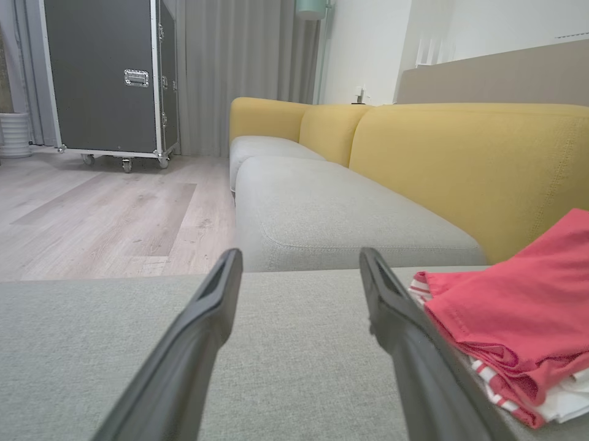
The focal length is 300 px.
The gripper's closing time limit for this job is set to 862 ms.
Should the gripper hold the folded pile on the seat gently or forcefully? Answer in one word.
Gently

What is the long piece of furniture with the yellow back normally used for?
It is normally used for people to sit or lounge on.

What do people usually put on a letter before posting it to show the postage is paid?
A postage stamp

The wheeled grey case at x=102, y=73 farther than the spot at x=550, y=306 by in metres? No need to be exact.
about 1.9 m

Given the spot at x=470, y=83 and the spot at x=70, y=167, return the one closer to the camera.
the spot at x=470, y=83

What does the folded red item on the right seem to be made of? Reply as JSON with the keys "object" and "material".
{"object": "folded red item", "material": "fabric"}

is the spot at x=139, y=57 more distant from the lens than the spot at x=296, y=27
Write 1 for yes and 0 for no.
0

In this picture, how far from the camera is the yellow backrest at x=496, y=165 in metres? No need to be exact.
about 0.7 m

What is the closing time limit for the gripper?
The gripper's closing time limit is 862 ms.

